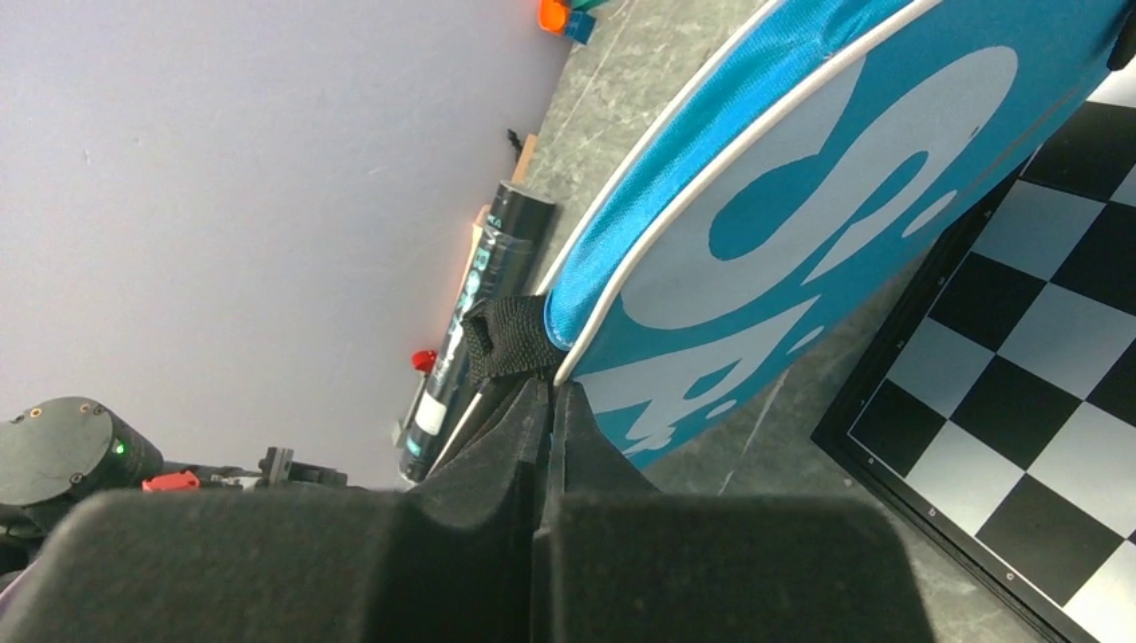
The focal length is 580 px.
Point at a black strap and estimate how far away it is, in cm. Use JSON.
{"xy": [503, 322], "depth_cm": 14.3}
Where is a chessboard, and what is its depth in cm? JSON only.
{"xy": [979, 421], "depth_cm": 25.2}
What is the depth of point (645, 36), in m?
0.584
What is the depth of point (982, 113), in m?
0.151
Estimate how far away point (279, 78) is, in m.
0.652
